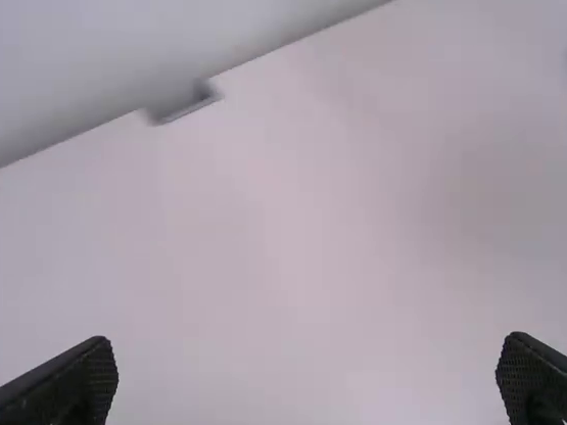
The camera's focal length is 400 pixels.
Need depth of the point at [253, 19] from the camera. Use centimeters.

38.7 centimeters.

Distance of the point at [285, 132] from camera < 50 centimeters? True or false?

True.

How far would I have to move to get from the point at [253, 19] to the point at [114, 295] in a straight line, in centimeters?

28.3 centimeters.

